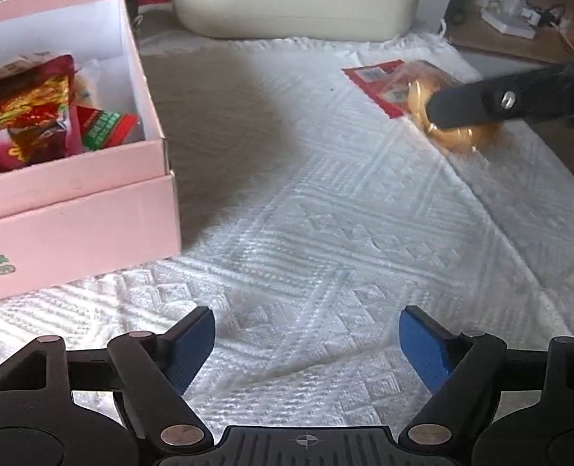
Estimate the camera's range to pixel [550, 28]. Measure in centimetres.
Roughly 144 cm.
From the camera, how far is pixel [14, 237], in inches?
Roughly 5 in.
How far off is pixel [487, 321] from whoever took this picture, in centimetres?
Roughly 19 cm.
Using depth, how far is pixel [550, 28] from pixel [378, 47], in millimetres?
Roughly 1698 mm.
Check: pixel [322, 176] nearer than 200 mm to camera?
Nope.
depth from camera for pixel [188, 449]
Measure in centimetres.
Roughly 6 cm.
